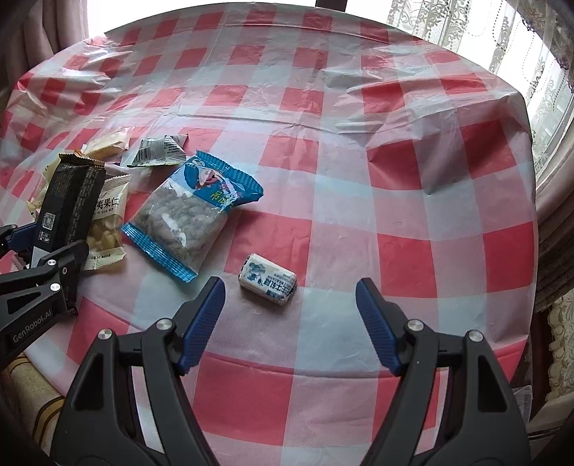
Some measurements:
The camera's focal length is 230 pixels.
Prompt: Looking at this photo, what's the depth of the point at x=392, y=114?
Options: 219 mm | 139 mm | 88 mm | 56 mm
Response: 219 mm

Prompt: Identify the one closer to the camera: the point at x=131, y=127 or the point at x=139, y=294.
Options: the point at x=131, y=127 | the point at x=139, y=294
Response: the point at x=139, y=294

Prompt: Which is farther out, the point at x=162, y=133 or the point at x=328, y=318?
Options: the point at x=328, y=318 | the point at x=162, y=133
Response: the point at x=162, y=133

